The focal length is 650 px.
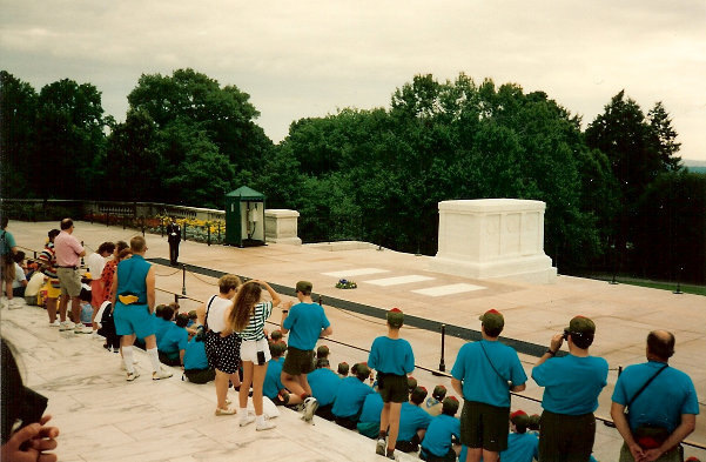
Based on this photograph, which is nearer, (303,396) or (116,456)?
(116,456)

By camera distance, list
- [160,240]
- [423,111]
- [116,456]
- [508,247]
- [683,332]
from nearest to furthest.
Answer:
[116,456], [683,332], [508,247], [160,240], [423,111]

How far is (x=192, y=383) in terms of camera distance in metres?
8.67

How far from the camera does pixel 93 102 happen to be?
190ft

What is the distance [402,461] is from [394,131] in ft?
142

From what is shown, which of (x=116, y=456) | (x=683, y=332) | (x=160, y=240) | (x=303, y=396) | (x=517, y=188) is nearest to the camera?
(x=116, y=456)

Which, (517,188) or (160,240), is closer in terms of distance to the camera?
(160,240)

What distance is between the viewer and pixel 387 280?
19.8 m

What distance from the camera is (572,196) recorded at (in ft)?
142

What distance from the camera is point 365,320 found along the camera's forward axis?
46.7 ft

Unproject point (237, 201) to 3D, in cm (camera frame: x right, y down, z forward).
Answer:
(-450, -115, 2553)

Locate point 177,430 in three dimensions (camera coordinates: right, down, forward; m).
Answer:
(-1.88, 2.15, 7.02)

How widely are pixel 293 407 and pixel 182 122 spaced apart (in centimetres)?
4727

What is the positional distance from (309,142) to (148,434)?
60915mm

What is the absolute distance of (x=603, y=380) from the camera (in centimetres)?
513

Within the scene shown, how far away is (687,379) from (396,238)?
131ft

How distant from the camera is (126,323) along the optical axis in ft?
28.1

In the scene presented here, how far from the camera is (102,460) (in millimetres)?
6215

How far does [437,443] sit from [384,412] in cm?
62

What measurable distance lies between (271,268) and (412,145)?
23863 mm

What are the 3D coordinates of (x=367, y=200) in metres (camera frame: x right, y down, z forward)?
(0.99, -2.15, 45.94)

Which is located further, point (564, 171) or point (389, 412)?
point (564, 171)

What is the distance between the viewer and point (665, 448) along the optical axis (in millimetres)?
4766
